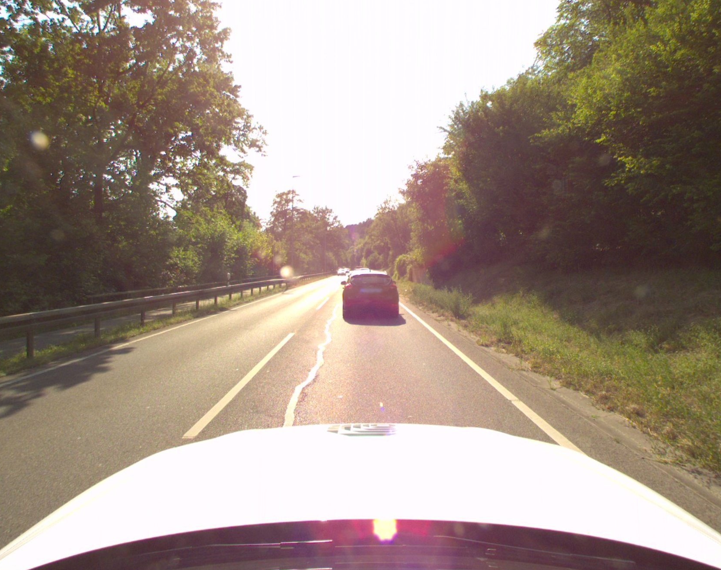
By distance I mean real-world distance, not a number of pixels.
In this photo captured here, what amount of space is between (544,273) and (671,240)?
545 centimetres

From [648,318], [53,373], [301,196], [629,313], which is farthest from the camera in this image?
[301,196]

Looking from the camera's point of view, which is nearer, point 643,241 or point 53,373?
point 53,373

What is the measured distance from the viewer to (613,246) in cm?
1167

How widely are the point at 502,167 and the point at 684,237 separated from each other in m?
5.52

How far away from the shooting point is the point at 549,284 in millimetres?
12020

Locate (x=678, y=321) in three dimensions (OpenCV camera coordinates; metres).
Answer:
(4.92, 0.54, 6.59)

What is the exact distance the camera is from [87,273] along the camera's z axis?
45.6 ft

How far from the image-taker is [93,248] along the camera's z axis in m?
15.2

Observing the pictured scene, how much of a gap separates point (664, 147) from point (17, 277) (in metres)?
15.5

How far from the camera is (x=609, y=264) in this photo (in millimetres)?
12030

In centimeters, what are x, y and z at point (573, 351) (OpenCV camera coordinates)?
(335, 102, 670)

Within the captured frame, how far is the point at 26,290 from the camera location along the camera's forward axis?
1151 centimetres

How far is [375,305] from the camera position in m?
12.5

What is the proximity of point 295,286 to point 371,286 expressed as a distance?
76.8 feet

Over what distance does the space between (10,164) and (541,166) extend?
44.6 feet

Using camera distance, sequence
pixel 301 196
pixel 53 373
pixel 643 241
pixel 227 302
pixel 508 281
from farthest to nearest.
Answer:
pixel 301 196, pixel 227 302, pixel 508 281, pixel 643 241, pixel 53 373

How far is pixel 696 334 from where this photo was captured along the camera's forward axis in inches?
241

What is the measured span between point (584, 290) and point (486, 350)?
398 centimetres

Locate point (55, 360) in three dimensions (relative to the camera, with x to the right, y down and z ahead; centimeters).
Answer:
(-535, 130, 736)

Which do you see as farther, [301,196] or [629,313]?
[301,196]

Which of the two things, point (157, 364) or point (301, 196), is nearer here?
point (157, 364)

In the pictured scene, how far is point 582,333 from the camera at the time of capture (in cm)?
800
